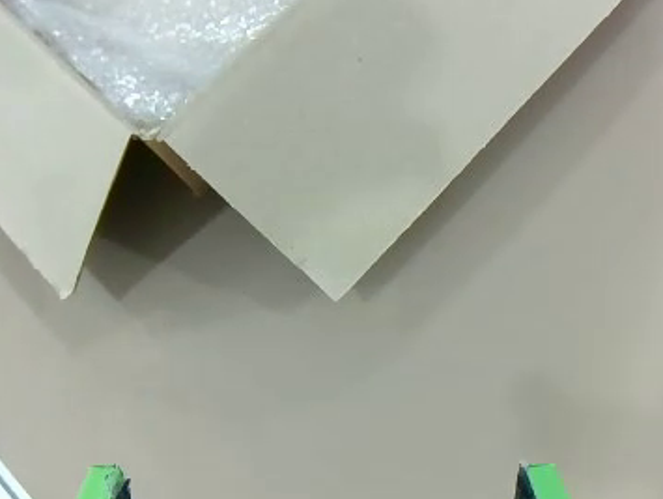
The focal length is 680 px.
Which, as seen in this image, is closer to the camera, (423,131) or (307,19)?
(307,19)

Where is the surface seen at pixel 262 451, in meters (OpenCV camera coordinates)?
(-0.042, 0.118, 0.383)

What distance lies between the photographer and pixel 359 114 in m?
0.353

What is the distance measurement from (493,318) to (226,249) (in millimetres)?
167

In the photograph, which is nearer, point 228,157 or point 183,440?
point 228,157

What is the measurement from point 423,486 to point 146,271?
0.706ft

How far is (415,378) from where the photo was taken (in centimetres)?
38.3

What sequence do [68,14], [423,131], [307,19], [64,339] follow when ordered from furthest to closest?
[68,14] → [64,339] → [423,131] → [307,19]

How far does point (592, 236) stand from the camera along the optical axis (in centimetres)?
39.0

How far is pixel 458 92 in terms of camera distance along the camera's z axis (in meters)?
0.369

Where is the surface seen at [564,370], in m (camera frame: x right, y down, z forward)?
(0.136, 0.070, 0.374)

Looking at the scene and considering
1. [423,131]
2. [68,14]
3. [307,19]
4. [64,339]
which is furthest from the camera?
[68,14]

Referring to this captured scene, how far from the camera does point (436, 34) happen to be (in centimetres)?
35.8

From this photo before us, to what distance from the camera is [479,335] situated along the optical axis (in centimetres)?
38.4

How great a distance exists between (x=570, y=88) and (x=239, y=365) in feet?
0.898

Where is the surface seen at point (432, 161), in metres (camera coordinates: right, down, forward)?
(0.056, -0.050, 0.373)

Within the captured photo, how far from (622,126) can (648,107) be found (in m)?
0.025

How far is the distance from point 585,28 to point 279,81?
7.89 inches

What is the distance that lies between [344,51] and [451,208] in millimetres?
119

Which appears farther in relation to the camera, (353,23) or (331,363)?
(331,363)

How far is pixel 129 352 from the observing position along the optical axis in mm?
407

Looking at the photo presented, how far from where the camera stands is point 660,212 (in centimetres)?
38.9

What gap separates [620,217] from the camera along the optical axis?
1.281 feet
